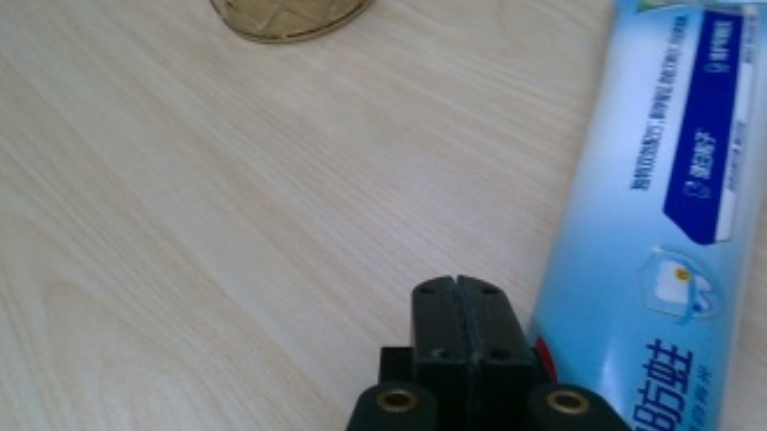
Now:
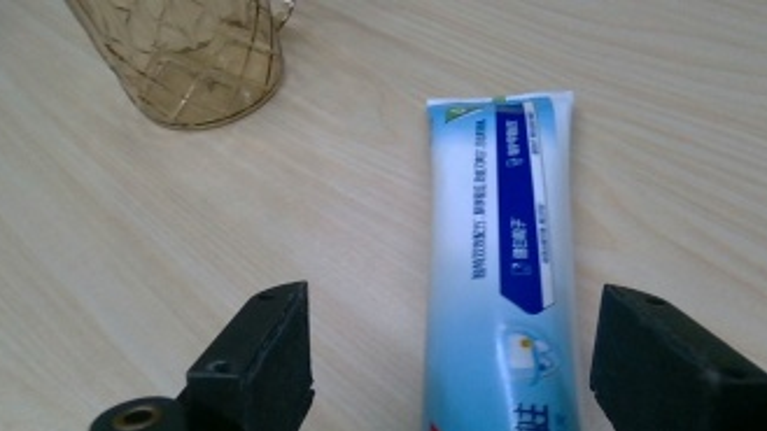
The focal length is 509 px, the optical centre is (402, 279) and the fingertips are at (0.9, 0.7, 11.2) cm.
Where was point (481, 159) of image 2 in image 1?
[673, 59]
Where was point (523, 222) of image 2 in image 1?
[712, 137]
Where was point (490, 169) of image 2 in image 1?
[682, 71]
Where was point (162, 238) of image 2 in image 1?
[257, 163]
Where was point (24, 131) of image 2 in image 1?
[102, 48]
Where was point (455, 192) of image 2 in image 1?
[630, 91]
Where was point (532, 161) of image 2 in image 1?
[741, 71]
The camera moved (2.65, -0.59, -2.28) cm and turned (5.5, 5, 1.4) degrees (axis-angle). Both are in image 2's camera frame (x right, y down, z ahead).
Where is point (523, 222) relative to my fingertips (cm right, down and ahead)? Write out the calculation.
Match in image 1: (712, 137)
Lens distortion: small
Corrected for the turn = (712, 137) rotated by (-5.5, -5, -1.4) degrees = (646, 187)
Disparity in x = 646 - 523 = 123 px
Pixels from centre = 646 - 402 = 244 px
Depth = (focal length * move right - pixels from centre * move ahead) / disparity = (509 * 2.65 - 244 * (-2.28)) / 123 = (1348.85 - (-556.32)) / 123 = 1905.17 / 123 = 15.5 cm
Right of the camera = (x - centre x) * depth / focal length = (523 - 402) * 15.5 / 509 = 3.7 cm
Down from the camera = (y - centre y) * depth / focal length = (222 - 279) * 15.5 / 509 = -1.7 cm
From the fingertips = (right, down, depth) - fingertips = (3.7, -1.7, 15.5) - (0.9, 0.7, 11.2) = (2.8, -2.4, 4.3) cm
If I closed now, would that point be between the fingertips? no
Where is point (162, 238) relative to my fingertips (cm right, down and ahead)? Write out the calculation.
Match in image 1: (257, 163)
Lens distortion: small
Corrected for the turn = (257, 163) rotated by (-5.5, -5, -1.4) degrees = (208, 215)
Disparity in x = 208 - 162 = 46 px
Pixels from centre = 208 - 402 = -194 px
Depth = (focal length * move right - pixels from centre * move ahead) / disparity = (509 * 2.65 - (-194) * (-2.28)) / 46 = (1348.85 - 442.32) / 46 = 906.53 / 46 = 19.7 cm
Right of the camera = (x - centre x) * depth / focal length = (162 - 402) * 19.7 / 509 = -9.3 cm
Down from the camera = (y - centre y) * depth / focal length = (238 - 279) * 19.7 / 509 = -1.6 cm
From the fingertips = (right, down, depth) - fingertips = (-9.3, -1.6, 19.7) - (0.9, 0.7, 11.2) = (-10.2, -2.3, 8.5) cm
If I closed now, would that point be between the fingertips? no
